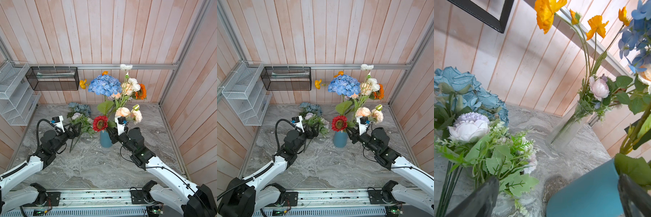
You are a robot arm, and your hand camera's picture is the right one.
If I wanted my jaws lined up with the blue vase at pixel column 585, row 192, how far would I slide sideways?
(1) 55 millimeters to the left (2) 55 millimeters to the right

(2) 55 millimeters to the right

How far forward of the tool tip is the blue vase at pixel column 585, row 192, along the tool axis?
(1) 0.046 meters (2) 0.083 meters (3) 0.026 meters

(2) 0.083 meters

